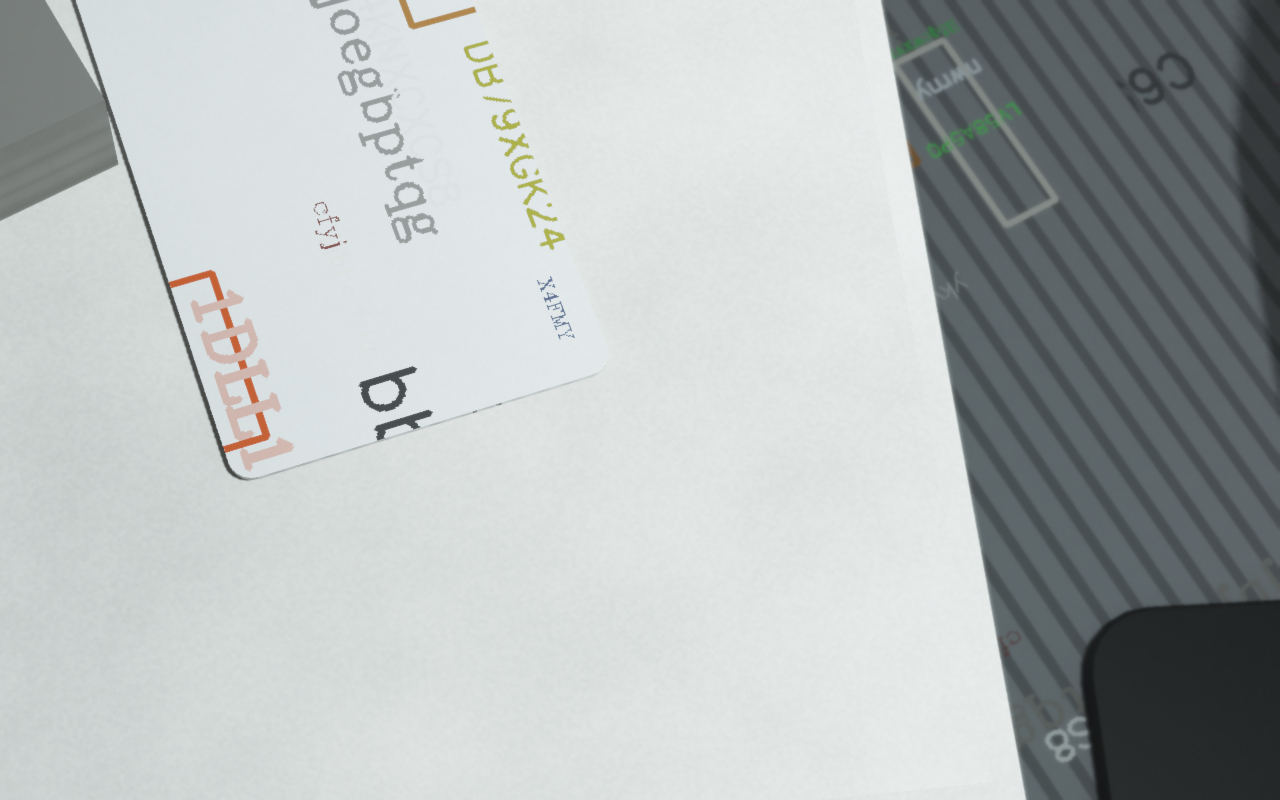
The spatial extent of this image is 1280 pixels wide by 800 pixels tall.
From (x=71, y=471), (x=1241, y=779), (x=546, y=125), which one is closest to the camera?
(x=71, y=471)

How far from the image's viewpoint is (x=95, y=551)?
35.5 centimetres

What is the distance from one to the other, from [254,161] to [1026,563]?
60.8 centimetres

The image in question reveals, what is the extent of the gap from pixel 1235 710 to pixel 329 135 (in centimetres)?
61.3

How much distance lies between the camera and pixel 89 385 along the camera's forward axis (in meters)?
0.36

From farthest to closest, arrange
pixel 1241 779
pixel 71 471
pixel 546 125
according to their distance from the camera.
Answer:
pixel 1241 779 → pixel 546 125 → pixel 71 471

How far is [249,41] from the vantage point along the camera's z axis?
0.39 metres

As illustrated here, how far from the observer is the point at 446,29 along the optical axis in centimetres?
38.8

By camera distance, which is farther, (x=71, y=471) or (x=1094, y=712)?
(x=1094, y=712)

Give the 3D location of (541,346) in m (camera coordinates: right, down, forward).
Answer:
(-0.014, -0.007, 0.370)

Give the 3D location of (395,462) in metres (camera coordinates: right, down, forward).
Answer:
(-0.033, 0.008, 0.363)

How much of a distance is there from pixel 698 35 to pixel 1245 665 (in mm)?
590

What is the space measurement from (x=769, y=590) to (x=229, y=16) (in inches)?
4.49

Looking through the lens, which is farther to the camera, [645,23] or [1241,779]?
[1241,779]

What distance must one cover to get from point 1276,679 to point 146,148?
63.5 cm

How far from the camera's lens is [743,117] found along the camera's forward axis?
38.7 centimetres

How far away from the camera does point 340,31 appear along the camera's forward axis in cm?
38.7

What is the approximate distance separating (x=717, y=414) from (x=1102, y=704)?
1.897ft

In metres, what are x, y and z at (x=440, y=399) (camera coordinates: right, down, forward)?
(-0.027, 0.000, 0.366)

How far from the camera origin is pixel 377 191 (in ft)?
1.24

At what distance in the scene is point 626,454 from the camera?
1.201 feet

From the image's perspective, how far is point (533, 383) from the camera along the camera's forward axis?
36.8 centimetres
